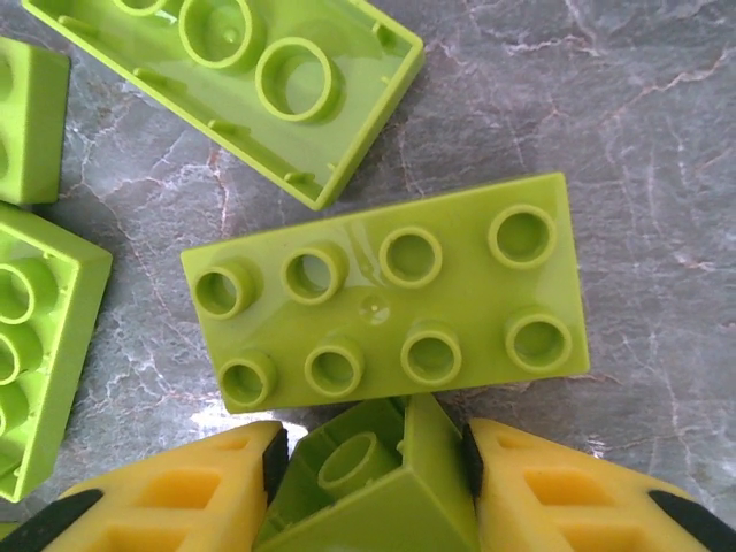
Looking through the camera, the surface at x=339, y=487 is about 7.4 cm away.
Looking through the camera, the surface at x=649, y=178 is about 8.0 cm away.
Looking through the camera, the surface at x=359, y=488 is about 7.4 cm away.
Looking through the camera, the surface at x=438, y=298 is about 7.0 cm away.
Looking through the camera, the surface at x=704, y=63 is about 7.5 cm away.
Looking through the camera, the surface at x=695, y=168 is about 7.8 cm away.
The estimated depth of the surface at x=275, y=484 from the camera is 8.0 cm.
